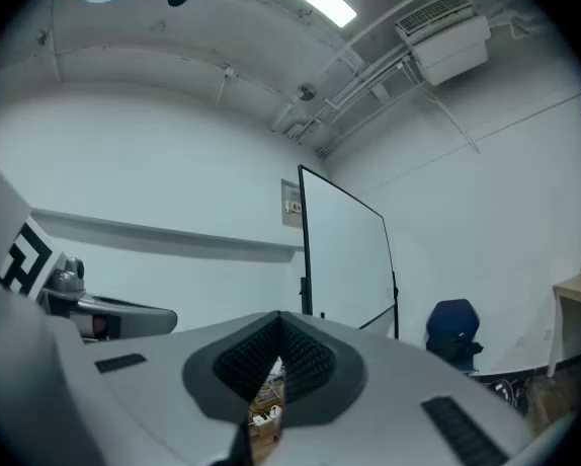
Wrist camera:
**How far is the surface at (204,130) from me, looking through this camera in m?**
~1.21 meters

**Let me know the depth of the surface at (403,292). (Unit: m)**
~1.29 meters

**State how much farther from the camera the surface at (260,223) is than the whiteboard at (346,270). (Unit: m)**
~0.53 meters

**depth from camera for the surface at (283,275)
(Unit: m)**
~1.53 meters

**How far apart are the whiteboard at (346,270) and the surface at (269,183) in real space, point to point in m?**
~1.15 meters

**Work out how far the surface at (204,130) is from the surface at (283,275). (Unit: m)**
~1.66 meters

